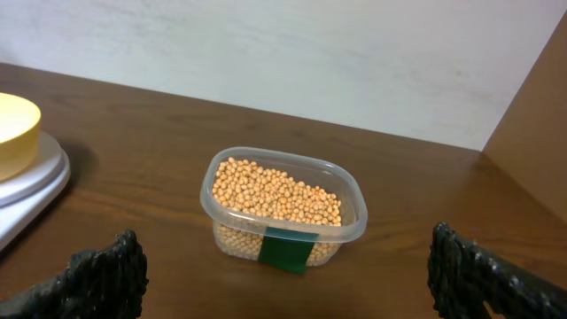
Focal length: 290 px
**To slide the white scale at (30,190) away from the centre of the photo, which side of it should you push on, left or right?**
right

**If a hand at the photo's centre reaches for the pale yellow bowl at (20,114), does it go right or left?**
left

